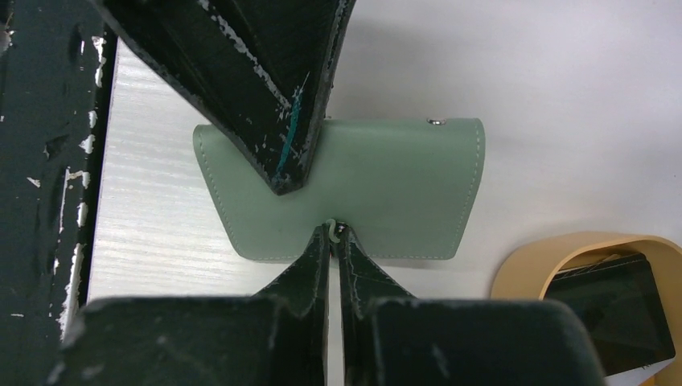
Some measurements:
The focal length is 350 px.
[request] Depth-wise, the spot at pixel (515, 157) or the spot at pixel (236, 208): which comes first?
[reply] spot at pixel (236, 208)
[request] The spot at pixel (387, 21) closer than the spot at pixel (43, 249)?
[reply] no
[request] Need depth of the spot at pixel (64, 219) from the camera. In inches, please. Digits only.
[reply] 6.5
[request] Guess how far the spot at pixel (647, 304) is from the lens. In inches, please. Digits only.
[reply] 7.5
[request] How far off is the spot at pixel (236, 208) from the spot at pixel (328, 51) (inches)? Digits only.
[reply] 2.9
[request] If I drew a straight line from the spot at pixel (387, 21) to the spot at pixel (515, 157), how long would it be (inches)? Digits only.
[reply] 4.3
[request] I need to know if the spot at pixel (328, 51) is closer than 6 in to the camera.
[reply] yes
